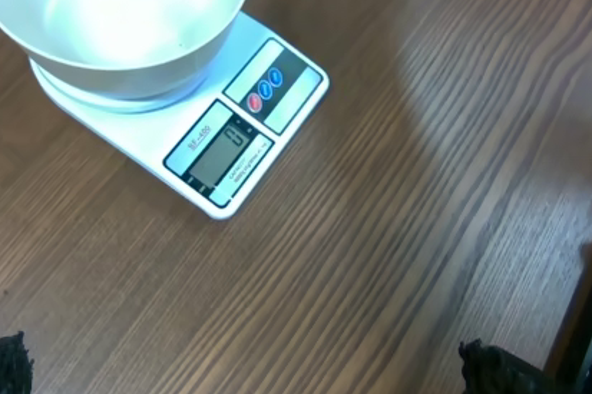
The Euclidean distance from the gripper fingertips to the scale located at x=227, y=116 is 270 mm.
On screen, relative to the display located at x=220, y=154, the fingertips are lower.
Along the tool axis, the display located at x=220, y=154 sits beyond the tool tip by 248 mm.
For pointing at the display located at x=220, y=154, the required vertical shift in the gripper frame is down.
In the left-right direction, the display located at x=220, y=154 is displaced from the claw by 26 mm to the left.
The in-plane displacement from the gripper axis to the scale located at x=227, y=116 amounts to 21 mm to the left and 25 mm down.
